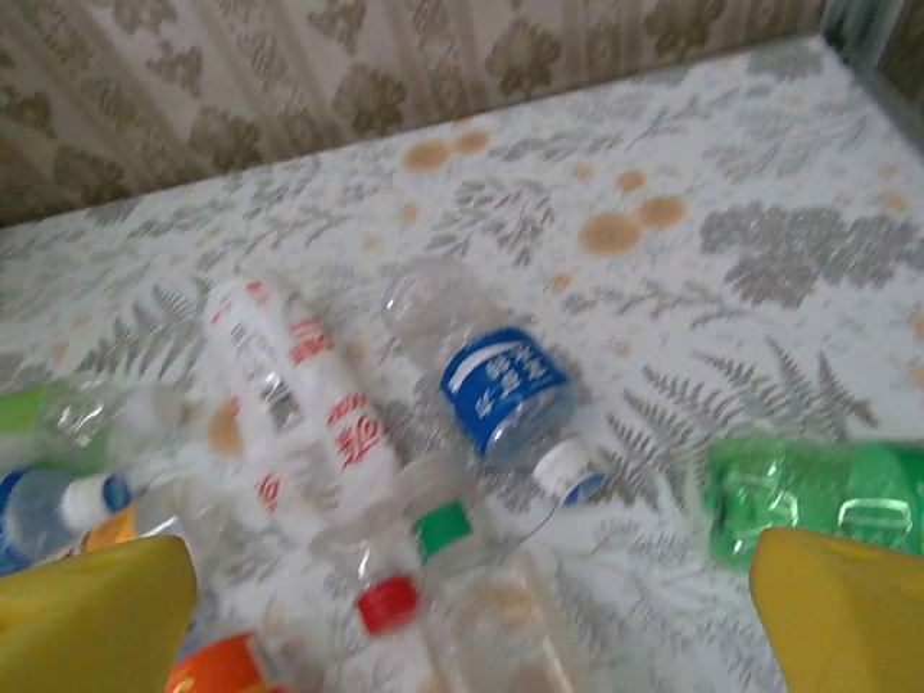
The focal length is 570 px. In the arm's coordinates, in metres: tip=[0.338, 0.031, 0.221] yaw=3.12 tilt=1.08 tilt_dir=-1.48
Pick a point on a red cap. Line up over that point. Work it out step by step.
Red cap: at (386, 605)
Where the gripper would land: (566, 681)
Error right in the image ≈ -0.080 m
Error up in the image ≈ 0.032 m
Image right, in the arm's axes = (cos(yaw), sin(yaw)) = (cos(3.12), sin(3.12)) = (-1.000, 0.022)
Image up, in the arm's axes = (-sin(yaw), cos(yaw)) = (-0.022, -1.000)
Move = error right × image right + error up × image up = -0.080 × (-1.000, 0.022) + 0.032 × (-0.022, -1.000) = (0.079, -0.034) m
New position = tip + move = (0.338, 0.031) + (0.079, -0.034) = (0.417, -0.003) m
Distance to move = √(0.079² + (-0.034)²) = 0.086 m
Lined up already (within 0.02 m)? 0.086 ≥ 0.02, so no
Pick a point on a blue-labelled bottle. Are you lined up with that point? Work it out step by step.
Blue-labelled bottle: at (511, 397)
Where the gripper would land: (566, 681)
Error right in the image ≈ -0.007 m
Error up in the image ≈ 0.114 m
Image right, in the arm's axes = (cos(yaw), sin(yaw)) = (cos(3.12), sin(3.12)) = (-1.000, 0.022)
Image up, in the arm's axes = (-sin(yaw), cos(yaw)) = (-0.022, -1.000)
Move = error right × image right + error up × image up = -0.007 × (-1.000, 0.022) + 0.114 × (-0.022, -1.000) = (0.004, -0.114) m
New position = tip + move = (0.338, 0.031) + (0.004, -0.114) = (0.342, -0.083) m
Distance to move = √(0.004² + (-0.114)²) = 0.114 m
Lined up (within 0.02 m)? 0.114 ≥ 0.02, so no
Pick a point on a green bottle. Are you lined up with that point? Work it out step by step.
Green bottle: at (858, 491)
Where the gripper would land: (566, 681)
Error right in the image ≈ 0.125 m
Error up in the image ≈ 0.055 m
Image right, in the arm's axes = (cos(yaw), sin(yaw)) = (cos(3.12), sin(3.12)) = (-1.000, 0.022)
Image up, in the arm's axes = (-sin(yaw), cos(yaw)) = (-0.022, -1.000)
Move = error right × image right + error up × image up = 0.125 × (-1.000, 0.022) + 0.055 × (-0.022, -1.000) = (-0.126, -0.052) m
New position = tip + move = (0.338, 0.031) + (-0.126, -0.052) = (0.212, -0.021) m
Distance to move = √((-0.126)² + (-0.052)²) = 0.136 m
Lined up (within 0.02 m)? 0.136 ≥ 0.02, so no
